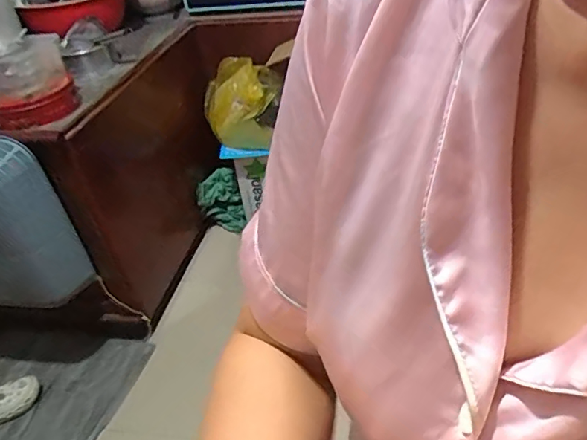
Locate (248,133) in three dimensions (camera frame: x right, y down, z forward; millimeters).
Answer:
(-165, -317, 1814)

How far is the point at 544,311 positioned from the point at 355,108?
0.115 m

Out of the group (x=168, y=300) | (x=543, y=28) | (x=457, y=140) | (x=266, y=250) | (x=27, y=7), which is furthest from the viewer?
(x=168, y=300)

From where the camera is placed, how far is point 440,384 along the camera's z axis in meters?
0.206

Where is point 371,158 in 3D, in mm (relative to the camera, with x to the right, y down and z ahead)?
(35, -28, 220)

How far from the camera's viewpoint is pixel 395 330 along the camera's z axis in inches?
8.27

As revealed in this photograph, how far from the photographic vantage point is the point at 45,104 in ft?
4.128

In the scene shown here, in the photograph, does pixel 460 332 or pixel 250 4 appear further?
pixel 250 4

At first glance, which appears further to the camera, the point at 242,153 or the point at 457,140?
the point at 242,153

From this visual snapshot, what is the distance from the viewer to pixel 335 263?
0.777 ft

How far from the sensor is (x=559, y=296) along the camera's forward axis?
0.177m

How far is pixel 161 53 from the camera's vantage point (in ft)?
5.487

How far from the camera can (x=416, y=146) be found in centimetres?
20.7

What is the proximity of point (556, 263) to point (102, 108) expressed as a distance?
143.8 centimetres

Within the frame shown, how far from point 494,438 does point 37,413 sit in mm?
1743

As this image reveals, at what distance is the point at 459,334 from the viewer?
19.2 centimetres

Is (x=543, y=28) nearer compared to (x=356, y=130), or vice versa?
(x=543, y=28)

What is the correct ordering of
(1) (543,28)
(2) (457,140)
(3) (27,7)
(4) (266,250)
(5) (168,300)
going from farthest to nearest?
(5) (168,300) > (3) (27,7) > (4) (266,250) > (2) (457,140) > (1) (543,28)

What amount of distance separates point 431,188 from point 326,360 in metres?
0.109

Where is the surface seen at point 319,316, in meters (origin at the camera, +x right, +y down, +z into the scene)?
(0.014, 0.050, 0.252)

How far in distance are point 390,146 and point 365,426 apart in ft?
0.418

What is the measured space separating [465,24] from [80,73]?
142.8 centimetres

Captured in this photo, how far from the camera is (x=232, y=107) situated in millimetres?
1787
